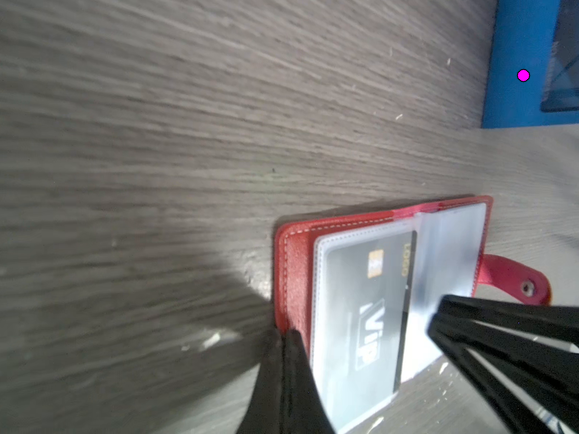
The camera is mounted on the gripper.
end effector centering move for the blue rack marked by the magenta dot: Right 12.9cm / up 9.0cm
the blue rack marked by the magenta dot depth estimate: 12.6cm
